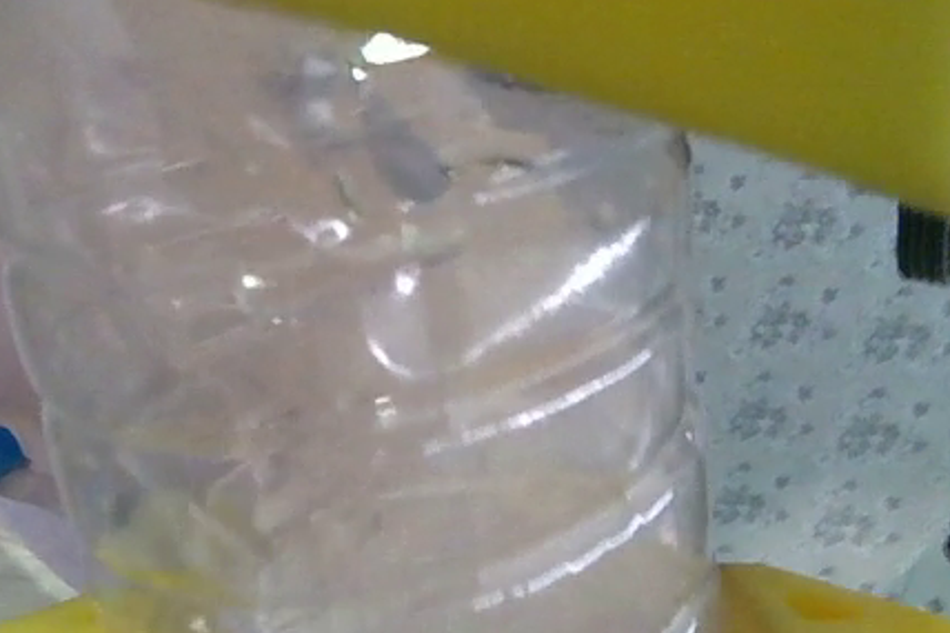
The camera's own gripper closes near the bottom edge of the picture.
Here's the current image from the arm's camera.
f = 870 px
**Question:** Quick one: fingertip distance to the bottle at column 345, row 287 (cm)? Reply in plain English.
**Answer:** I'd put it at 4.2 cm.

